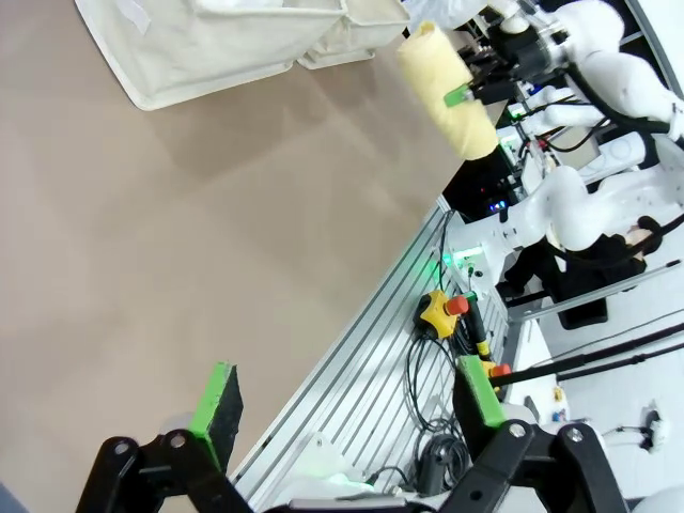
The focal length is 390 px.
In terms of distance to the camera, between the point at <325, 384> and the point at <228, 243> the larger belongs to the point at <325, 384>.
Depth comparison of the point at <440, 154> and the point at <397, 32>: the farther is the point at <440, 154>.
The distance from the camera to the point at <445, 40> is 0.454 m.
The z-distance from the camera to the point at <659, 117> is 0.407 m.
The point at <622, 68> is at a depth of 0.394 m.
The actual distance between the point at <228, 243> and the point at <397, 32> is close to 0.552 m.
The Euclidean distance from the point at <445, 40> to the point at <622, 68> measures 0.266 m.
